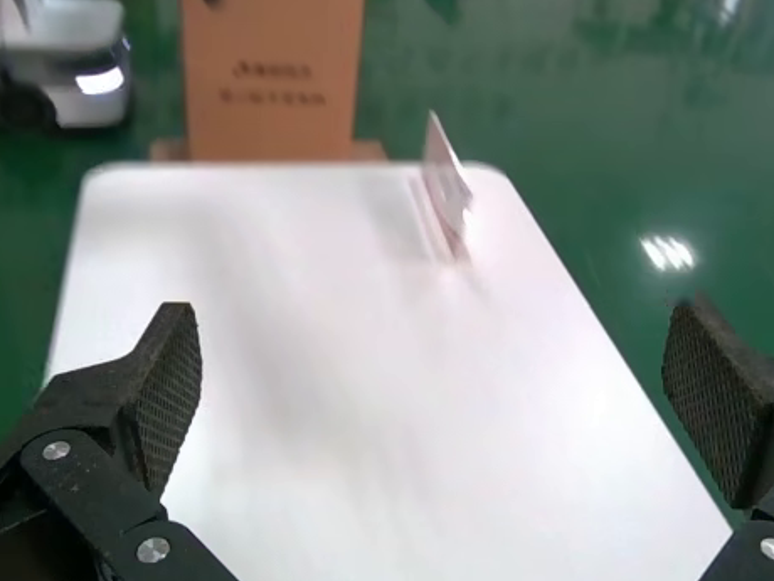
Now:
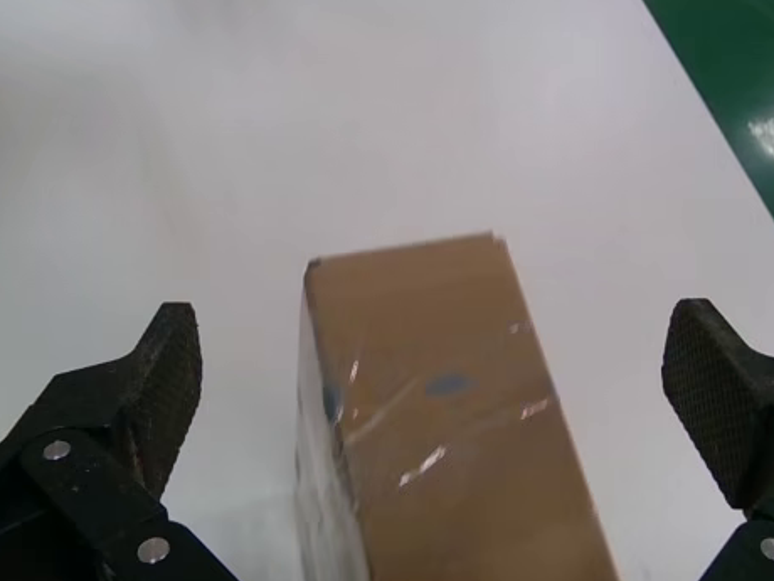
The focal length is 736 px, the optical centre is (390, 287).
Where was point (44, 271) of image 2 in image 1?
out of view
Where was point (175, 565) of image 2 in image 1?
on the gripper
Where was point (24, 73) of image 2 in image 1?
hidden
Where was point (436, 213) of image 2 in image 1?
out of view
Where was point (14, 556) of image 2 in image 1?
on the gripper
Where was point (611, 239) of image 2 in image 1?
out of view
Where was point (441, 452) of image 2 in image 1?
out of view
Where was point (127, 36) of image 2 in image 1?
[237, 526]
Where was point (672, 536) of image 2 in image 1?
out of view
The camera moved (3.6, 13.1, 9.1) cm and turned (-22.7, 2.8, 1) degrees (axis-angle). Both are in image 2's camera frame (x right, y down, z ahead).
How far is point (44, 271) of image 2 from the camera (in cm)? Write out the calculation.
Match in image 1: out of view, so can't triangulate
Estimated depth ≈ 43.2 cm
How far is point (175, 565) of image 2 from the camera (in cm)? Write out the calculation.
Match in image 1: it moves with the camera, so can't triangulate
Estimated depth ≈ 7.8 cm
